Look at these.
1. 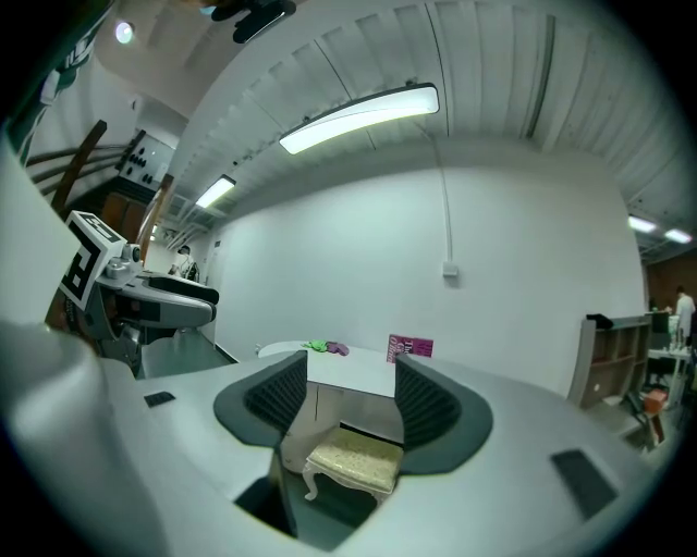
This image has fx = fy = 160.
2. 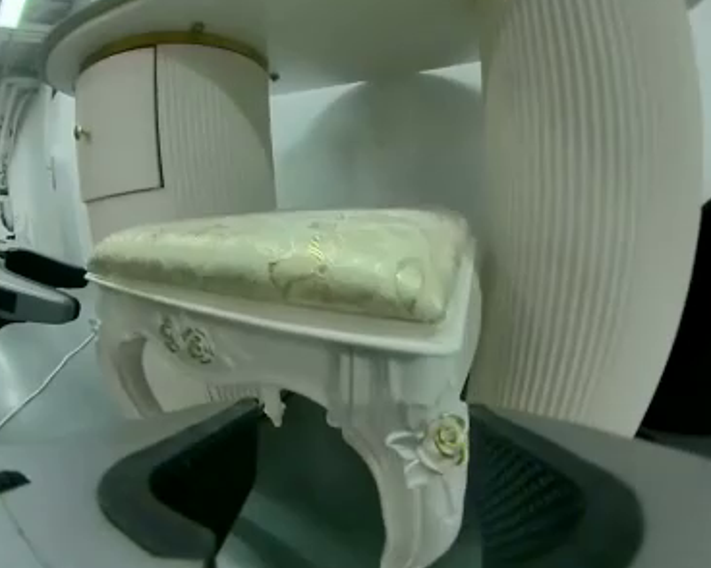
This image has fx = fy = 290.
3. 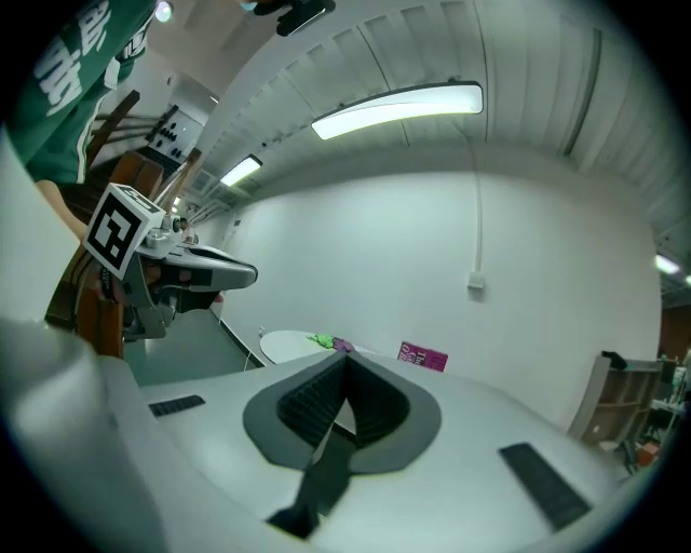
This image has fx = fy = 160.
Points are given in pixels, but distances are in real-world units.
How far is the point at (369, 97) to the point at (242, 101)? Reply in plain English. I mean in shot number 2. The direct distance between the point at (369, 97) and the point at (242, 101) works out to 14.6 inches.
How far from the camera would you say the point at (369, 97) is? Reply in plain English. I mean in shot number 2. The point at (369, 97) has a depth from the camera of 26.6 inches.
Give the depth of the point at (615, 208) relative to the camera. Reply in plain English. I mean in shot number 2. Seen from the camera, the point at (615, 208) lies at a depth of 8.4 inches.
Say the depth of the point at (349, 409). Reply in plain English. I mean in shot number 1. Looking through the camera, the point at (349, 409) is about 41.1 inches away.
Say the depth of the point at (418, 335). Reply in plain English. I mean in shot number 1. The point at (418, 335) lies at roughly 36.8 inches from the camera.
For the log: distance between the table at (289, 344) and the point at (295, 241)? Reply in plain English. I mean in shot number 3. The table at (289, 344) and the point at (295, 241) sit about 45.0 inches from each other.
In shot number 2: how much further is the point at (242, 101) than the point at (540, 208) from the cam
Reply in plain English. Compared with the point at (540, 208), the point at (242, 101) is farther from the lens by 7.1 inches.
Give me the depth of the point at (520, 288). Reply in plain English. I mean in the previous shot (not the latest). The point at (520, 288) lies at roughly 12.2 inches from the camera.
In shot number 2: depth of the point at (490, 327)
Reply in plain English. The point at (490, 327) has a depth from the camera of 14.4 inches.
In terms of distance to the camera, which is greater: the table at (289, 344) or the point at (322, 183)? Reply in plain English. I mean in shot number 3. For the table at (289, 344) versus the point at (322, 183), the deeper object is the point at (322, 183).
